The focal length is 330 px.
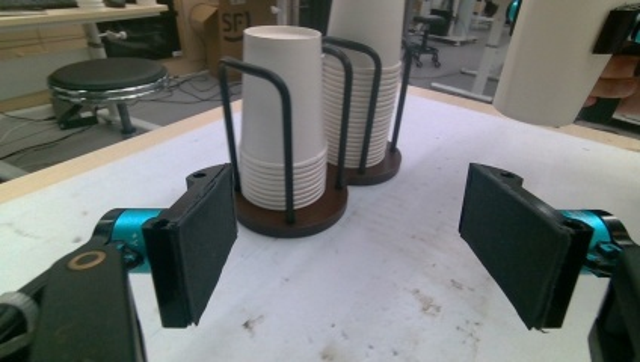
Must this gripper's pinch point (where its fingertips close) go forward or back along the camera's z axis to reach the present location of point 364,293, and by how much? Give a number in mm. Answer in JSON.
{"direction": "forward", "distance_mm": 109}

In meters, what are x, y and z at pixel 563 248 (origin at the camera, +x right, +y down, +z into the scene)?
(0.048, 0.014, 0.064)

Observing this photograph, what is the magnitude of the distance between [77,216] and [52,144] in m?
1.736

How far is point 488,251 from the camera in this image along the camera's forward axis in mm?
90

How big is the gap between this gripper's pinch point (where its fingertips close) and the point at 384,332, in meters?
0.124

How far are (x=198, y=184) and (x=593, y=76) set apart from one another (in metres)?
0.240

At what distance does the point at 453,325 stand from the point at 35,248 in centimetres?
29.8

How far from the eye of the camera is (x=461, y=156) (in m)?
0.398

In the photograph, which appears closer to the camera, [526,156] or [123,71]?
[526,156]

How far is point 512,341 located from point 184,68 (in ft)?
9.201

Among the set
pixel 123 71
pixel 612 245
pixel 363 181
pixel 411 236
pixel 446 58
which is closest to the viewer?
pixel 612 245

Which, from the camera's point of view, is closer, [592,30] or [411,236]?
[592,30]

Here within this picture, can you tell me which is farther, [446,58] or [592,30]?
[446,58]

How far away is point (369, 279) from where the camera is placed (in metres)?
0.230

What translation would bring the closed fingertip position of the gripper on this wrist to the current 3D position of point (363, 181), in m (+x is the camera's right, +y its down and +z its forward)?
(0.033, -0.004, 0.213)

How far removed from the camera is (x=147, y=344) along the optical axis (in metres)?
0.183

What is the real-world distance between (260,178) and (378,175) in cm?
12.7

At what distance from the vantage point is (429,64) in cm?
331.0

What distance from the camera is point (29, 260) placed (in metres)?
0.230

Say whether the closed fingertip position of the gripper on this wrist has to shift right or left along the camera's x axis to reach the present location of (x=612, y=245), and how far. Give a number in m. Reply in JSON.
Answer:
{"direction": "right", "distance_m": 0.052}

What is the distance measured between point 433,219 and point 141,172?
288 millimetres

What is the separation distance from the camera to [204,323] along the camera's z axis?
0.196 m

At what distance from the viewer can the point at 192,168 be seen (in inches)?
13.41

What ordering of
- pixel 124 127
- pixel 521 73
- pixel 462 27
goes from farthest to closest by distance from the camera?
pixel 462 27 > pixel 124 127 > pixel 521 73

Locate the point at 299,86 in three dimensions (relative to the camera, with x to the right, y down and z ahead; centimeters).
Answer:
(-1.3, -6.3, 22.2)

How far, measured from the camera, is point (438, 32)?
11.912 ft

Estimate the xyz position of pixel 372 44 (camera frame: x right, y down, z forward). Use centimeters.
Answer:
(4.4, -11.2, 27.1)
